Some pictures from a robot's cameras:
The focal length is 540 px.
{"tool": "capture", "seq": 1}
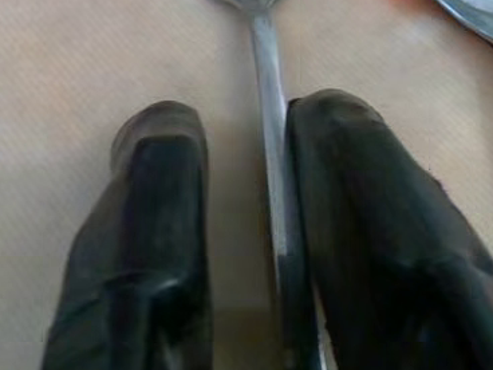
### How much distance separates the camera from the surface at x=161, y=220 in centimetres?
6.7 centimeters.

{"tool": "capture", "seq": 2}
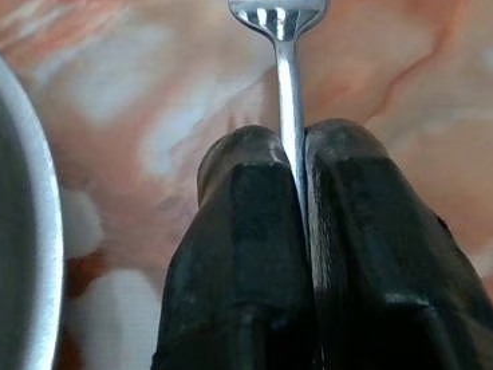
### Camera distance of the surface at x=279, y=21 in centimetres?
12.9 centimeters.

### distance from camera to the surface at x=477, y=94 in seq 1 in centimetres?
11.1 centimeters.

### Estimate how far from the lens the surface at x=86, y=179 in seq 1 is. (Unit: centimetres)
9.8 centimeters.

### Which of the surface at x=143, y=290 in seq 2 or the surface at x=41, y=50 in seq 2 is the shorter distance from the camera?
The surface at x=143, y=290 in seq 2.

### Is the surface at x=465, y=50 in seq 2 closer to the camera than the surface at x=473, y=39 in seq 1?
No.

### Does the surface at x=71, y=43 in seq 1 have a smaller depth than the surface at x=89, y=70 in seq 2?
Yes.

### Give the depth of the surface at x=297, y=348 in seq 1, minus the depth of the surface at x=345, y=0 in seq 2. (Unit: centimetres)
-8.7 centimeters.

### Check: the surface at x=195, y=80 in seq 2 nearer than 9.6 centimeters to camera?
No.

